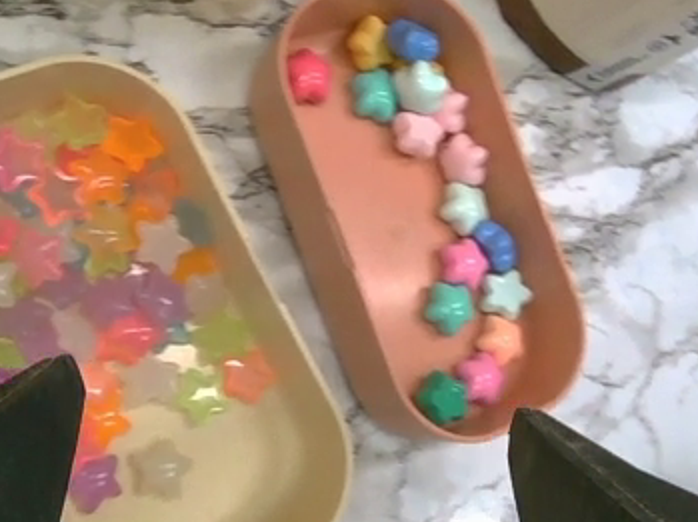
How much greater is the camera distance to the spot at pixel column 613, row 297 than to the spot at pixel column 381, row 119?
A: 2.6cm
B: 5.6cm
B
How much depth separates the spot at pixel column 79, row 401 from the spot at pixel column 71, row 91?
A: 6.8cm
B: 23.7cm
C: 12.7cm
D: 44.5cm
C
From this vantage point, how far off is the spot at pixel column 205, row 111?
A: 71.2cm
B: 333.3cm
C: 32.9cm
D: 154.1cm
C
distance camera the spot at pixel column 341, row 309
A: 12.2cm
B: 31.2cm
C: 19.5cm
D: 50.0cm
B
Depth reading at the spot at pixel column 407, row 421?
A: 17.0cm
B: 30.5cm
C: 54.8cm
D: 98.5cm
B
Kindly provide the distance between the spot at pixel column 205, row 111 and the spot at pixel column 613, row 297.
A: 9.9cm
B: 15.1cm
C: 22.9cm
D: 6.5cm
C
Using depth, how far is the spot at pixel column 341, row 309 from the spot at pixel column 381, row 119?
A: 13.5cm
B: 19.2cm
C: 9.5cm
D: 27.3cm
C
